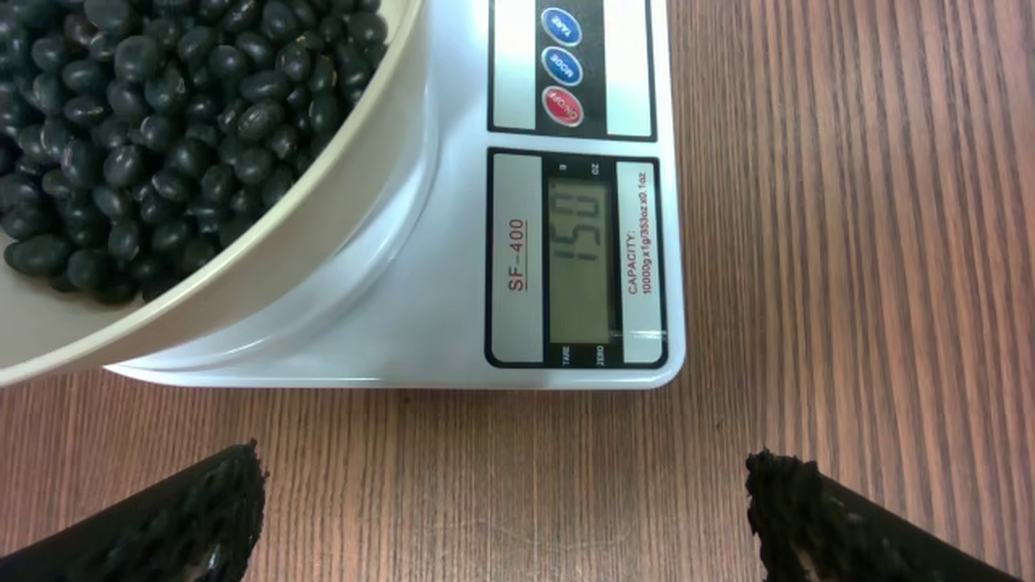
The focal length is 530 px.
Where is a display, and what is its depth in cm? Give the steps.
Position in the image: (579, 196)
Edges: (580, 180), (580, 343)
Span in the image = 343 - 180 = 163 px
Actual span ~ 5.1 cm
Distance = focal length * actual span / span in the image = 530 * 5.1 / 163 = 16.6 cm
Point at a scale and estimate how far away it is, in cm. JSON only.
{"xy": [502, 285], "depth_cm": 15.6}
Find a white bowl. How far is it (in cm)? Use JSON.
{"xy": [84, 341], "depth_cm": 7.1}
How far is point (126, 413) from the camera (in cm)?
17.0
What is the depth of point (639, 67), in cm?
17.5
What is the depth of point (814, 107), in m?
0.19
